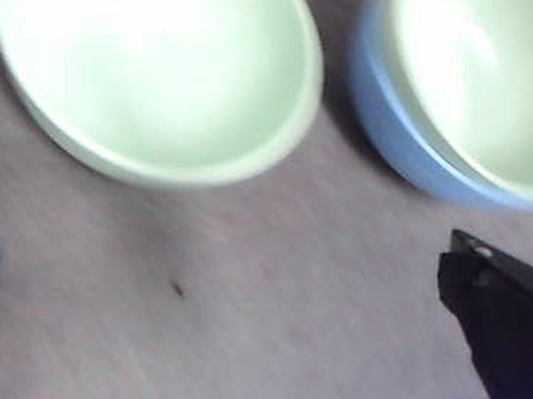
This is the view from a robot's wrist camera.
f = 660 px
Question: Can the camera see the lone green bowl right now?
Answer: yes

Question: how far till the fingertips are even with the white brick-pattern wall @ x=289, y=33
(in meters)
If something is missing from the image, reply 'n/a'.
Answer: n/a

